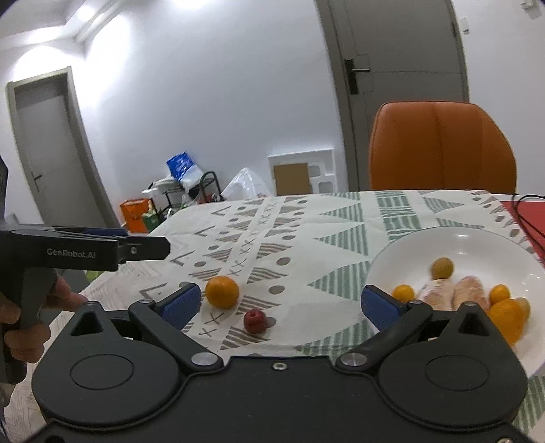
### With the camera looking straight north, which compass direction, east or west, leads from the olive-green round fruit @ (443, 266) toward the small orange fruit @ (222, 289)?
west

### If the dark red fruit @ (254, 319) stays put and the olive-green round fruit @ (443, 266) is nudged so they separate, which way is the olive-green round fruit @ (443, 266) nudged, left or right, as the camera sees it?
right

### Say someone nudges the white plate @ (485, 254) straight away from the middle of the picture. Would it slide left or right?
right

